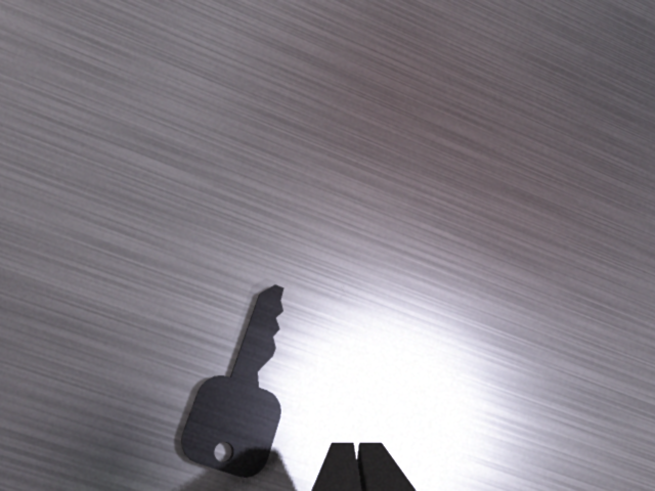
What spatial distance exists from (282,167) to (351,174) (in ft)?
0.06

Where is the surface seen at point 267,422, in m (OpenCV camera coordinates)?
(-0.013, 0.037, 0.136)

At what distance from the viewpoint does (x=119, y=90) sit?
0.494ft

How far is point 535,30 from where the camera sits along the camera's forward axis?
19.4 centimetres

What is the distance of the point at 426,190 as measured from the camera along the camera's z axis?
0.547 ft

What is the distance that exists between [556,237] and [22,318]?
0.434 feet

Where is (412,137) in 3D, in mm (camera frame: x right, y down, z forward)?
(22, -28, 170)

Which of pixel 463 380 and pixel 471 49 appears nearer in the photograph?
pixel 463 380

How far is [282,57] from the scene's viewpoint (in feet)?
0.54

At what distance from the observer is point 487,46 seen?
0.19 m

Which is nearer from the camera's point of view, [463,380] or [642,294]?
[463,380]

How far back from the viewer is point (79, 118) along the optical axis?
146 mm

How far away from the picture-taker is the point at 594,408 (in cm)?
16.3

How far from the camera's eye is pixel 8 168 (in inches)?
5.44

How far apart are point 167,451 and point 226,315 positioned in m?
0.03

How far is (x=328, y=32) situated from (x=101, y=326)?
9.6 centimetres
